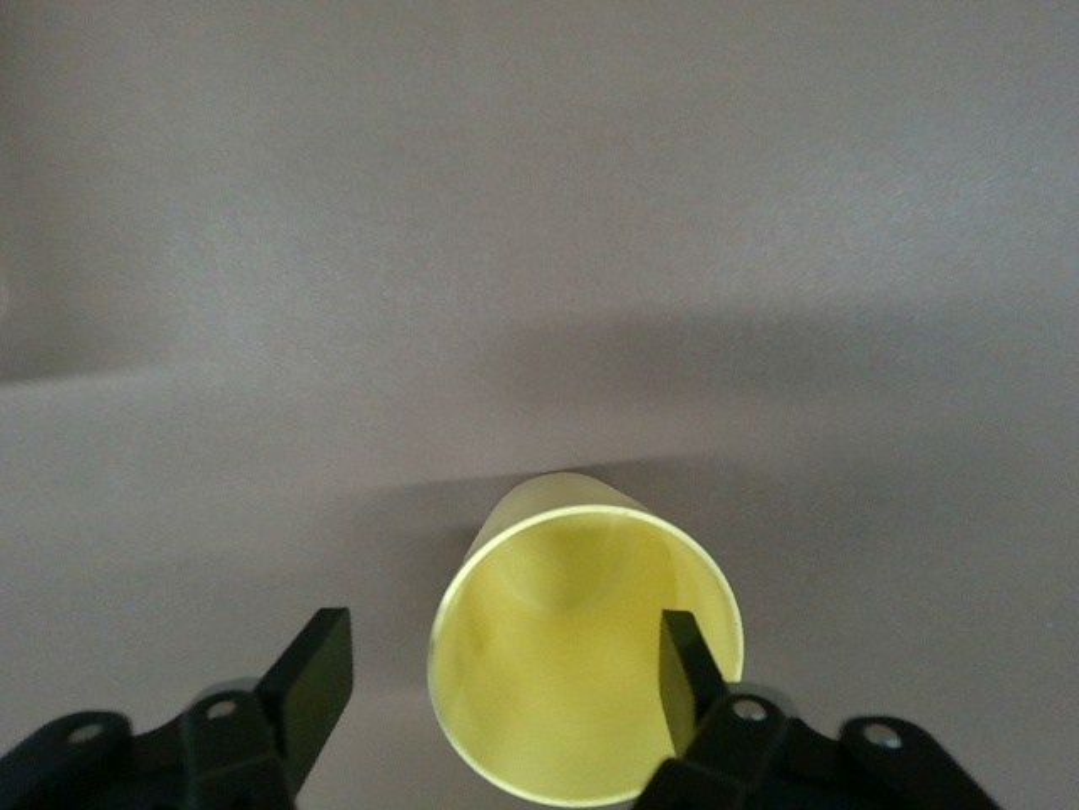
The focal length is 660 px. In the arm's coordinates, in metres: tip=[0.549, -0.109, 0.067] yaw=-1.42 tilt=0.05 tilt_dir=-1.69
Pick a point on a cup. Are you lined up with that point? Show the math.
Cup: pixel (545, 633)
Where the gripper would land: (507, 569)
Error right in the picture ≈ 0.012 m
Error up in the picture ≈ -0.019 m
Picture right, in the arm's axes = (cos(yaw), sin(yaw)) = (cos(-1.42), sin(-1.42)) = (0.150, -0.989)
Picture up, in the arm's axes = (-sin(yaw), cos(yaw)) = (0.989, 0.150)
Move = error right × picture right + error up × picture up = 0.012 × (0.150, -0.989) + (-0.019) × (0.989, 0.150) = (-0.017, -0.015) m
New position = tip + move = (0.549, -0.109) + (-0.017, -0.015) = (0.532, -0.124) m
Distance to move = √((-0.017)² + (-0.015)²) = 0.023 m
Lined up (within 0.02 m)? 0.023 ≥ 0.02, so no
